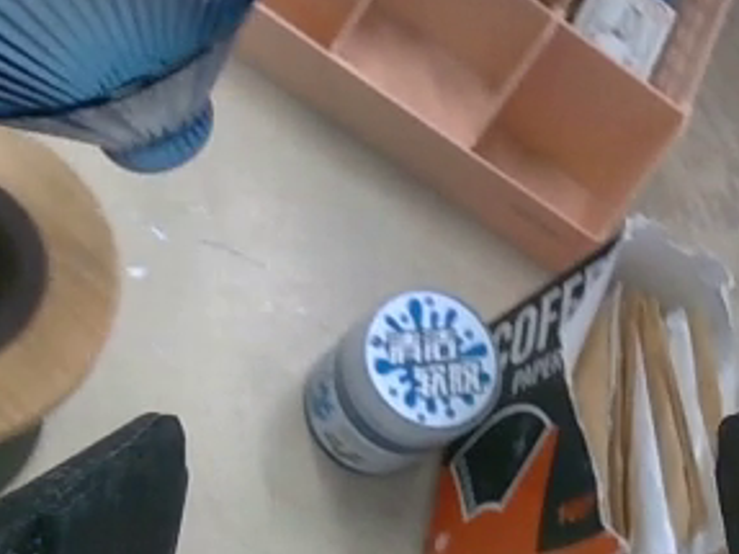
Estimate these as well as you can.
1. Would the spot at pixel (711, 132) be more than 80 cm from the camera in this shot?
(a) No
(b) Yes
a
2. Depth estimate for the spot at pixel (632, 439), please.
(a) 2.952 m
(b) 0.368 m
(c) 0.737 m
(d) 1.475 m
b
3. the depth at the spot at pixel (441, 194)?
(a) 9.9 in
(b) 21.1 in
b
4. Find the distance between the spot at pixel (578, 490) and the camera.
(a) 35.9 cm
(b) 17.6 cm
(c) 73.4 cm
a
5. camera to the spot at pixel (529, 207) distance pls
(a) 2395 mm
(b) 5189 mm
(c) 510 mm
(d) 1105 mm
c
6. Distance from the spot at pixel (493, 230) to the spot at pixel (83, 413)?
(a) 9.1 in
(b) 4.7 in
a
